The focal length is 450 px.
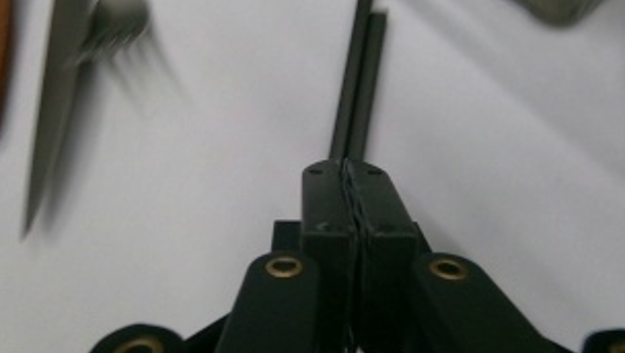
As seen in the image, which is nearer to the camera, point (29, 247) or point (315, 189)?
point (315, 189)

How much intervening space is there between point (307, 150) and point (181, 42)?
0.223 feet

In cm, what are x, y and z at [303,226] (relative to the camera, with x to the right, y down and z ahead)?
(-0.2, 0.8, 7.6)

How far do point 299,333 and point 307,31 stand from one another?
13.4cm

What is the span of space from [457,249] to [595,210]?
4.3cm

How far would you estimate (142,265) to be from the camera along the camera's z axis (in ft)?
0.443

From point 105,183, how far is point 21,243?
1.24 inches

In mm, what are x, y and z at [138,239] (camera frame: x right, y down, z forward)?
(-54, 20, 138)

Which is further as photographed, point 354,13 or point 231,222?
point 354,13

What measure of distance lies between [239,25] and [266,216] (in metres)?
0.078

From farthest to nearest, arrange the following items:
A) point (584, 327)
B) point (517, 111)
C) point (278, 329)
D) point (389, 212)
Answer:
point (517, 111) → point (584, 327) → point (389, 212) → point (278, 329)

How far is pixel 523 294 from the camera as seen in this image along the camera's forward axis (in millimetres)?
128

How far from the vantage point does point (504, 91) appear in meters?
0.153

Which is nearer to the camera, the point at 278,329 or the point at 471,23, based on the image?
the point at 278,329

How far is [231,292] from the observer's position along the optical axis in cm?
13.1

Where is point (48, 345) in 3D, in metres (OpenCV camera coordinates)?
(-0.076, 0.049, 0.127)

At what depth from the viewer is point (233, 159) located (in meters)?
0.148

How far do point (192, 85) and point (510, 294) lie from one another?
0.124 m

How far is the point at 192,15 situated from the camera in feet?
0.569

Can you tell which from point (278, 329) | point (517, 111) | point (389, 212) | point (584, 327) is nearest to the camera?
point (278, 329)

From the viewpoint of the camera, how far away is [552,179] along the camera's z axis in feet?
0.461

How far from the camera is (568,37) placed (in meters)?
0.161

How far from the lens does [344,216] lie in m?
0.080
